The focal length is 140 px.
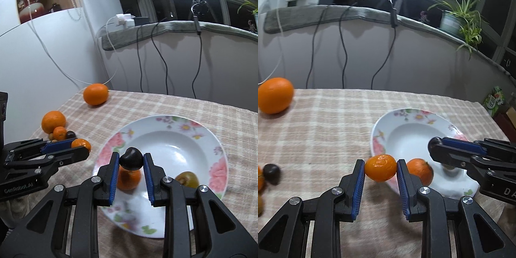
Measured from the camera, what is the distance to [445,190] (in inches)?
6.71

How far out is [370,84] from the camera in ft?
1.695

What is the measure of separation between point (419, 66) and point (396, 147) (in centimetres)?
41.7

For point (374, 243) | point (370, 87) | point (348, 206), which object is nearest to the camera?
point (348, 206)

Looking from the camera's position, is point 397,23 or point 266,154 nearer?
point 266,154

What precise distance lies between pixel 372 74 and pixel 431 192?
0.479 m

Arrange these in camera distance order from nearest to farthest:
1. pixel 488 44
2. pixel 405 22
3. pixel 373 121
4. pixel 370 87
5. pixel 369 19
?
pixel 373 121 < pixel 369 19 < pixel 405 22 < pixel 370 87 < pixel 488 44

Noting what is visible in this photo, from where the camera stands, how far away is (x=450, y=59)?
1.688 feet

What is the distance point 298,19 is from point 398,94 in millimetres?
376

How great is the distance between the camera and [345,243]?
0.107 m

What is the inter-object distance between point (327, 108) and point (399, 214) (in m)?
0.212

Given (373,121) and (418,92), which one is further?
(418,92)

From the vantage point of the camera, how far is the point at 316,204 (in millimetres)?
66

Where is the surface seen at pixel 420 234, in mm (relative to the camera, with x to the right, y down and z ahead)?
(41, 124, 131)

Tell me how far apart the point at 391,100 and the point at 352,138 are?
0.480 ft

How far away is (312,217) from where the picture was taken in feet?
0.198

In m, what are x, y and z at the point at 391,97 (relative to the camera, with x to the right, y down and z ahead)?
(0.010, -0.073, 0.328)

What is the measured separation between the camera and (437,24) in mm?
952

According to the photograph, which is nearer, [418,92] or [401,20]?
[401,20]

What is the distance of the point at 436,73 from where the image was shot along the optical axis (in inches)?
21.65

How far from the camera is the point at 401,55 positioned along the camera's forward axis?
0.462 m

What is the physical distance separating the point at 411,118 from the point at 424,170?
114 millimetres

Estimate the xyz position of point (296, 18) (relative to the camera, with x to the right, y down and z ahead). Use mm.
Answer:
(-259, -321, 257)
